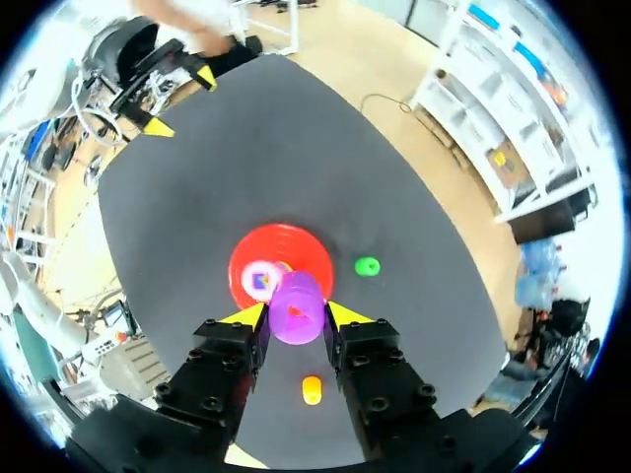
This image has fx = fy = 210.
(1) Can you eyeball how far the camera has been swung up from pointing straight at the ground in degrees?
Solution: about 9 deg
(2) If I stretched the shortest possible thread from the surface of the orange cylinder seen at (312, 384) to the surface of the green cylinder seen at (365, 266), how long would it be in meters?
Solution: about 0.197 m
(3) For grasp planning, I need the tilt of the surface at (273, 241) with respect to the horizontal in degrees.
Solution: about 4 deg
